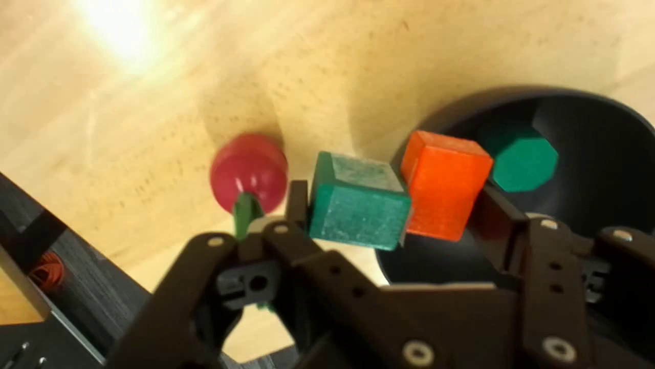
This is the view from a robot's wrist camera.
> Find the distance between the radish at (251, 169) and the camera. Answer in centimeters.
22.6 centimeters, roughly.
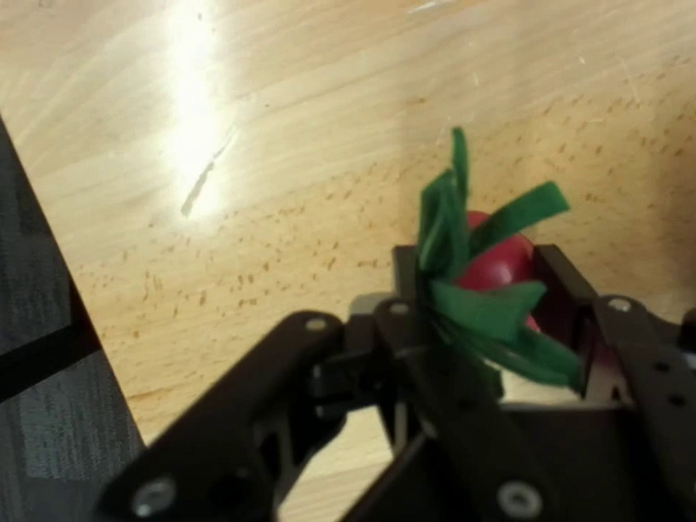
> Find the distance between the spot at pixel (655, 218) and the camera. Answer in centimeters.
19.8 centimeters, roughly.
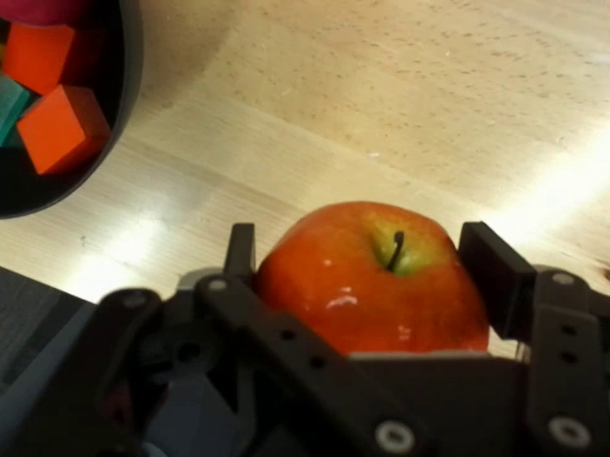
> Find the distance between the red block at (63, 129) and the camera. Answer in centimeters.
21.1 centimeters, roughly.
